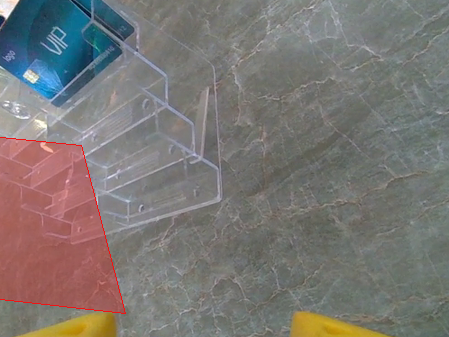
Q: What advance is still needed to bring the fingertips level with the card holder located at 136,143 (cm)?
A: 18.9
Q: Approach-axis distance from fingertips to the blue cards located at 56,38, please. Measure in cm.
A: 16.0
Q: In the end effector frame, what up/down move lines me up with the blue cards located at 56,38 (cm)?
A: up 6.6
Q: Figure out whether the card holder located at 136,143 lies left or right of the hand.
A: left
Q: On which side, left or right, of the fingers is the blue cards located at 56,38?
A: left
